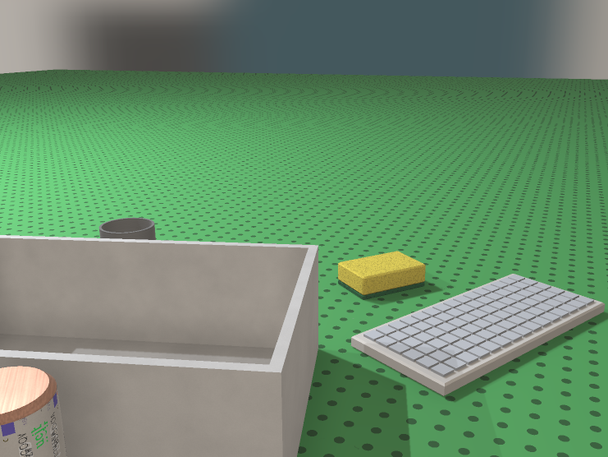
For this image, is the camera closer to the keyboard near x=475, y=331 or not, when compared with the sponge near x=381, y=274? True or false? True
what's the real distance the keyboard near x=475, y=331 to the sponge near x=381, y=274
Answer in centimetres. About 16 cm
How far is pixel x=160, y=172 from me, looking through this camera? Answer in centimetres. About 158 cm
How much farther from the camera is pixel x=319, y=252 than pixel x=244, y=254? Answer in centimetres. About 34 cm
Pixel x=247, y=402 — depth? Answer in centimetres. About 42 cm
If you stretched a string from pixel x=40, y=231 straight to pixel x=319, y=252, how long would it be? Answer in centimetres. About 51 cm
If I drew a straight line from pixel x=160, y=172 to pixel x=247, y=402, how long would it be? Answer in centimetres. About 123 cm
